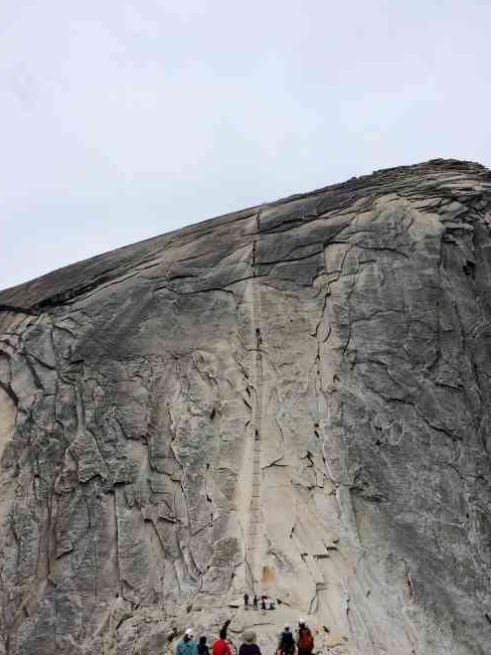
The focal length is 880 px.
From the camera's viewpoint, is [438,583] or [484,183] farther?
[484,183]

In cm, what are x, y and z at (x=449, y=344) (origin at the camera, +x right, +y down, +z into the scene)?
(585, 48, 2522)

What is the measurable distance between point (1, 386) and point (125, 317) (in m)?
4.72

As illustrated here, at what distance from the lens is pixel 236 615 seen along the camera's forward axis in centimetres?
1741

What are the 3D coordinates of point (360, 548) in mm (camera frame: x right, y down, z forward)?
(2674, 5140, 20488)

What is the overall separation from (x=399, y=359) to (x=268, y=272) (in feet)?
16.7

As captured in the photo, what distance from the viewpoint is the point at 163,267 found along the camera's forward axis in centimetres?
2837

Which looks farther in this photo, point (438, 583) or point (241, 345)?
point (241, 345)

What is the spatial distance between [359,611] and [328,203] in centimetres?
1436

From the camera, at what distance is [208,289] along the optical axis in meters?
27.2

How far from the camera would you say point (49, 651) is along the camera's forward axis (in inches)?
839

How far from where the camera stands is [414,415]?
77.5 ft

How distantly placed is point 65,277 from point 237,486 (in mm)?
11798

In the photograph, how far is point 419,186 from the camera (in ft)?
93.3

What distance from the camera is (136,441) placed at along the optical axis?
24390 mm

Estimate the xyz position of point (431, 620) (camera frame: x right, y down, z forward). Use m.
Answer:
(4.17, 6.56, 19.63)

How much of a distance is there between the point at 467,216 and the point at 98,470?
13.6 meters

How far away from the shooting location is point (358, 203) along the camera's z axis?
28423mm

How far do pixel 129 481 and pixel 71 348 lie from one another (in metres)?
5.56

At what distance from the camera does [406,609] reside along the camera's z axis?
64.3 ft

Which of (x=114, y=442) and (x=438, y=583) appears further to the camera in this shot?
(x=114, y=442)
